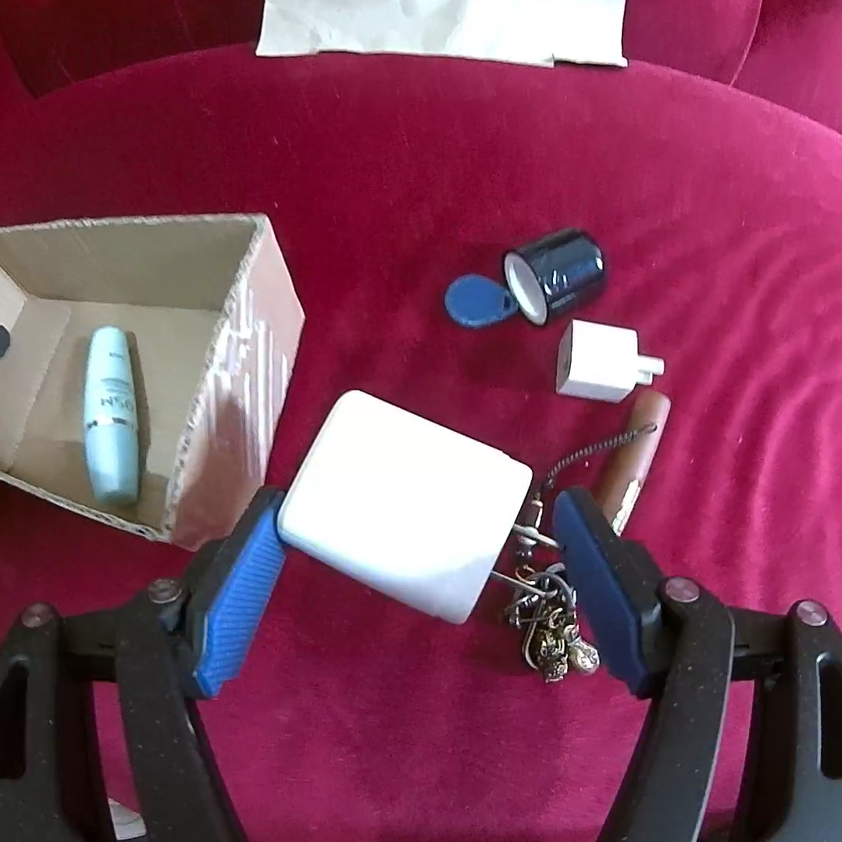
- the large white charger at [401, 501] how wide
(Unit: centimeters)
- ~5.0 centimeters
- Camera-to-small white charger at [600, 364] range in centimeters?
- ~18.7 centimeters
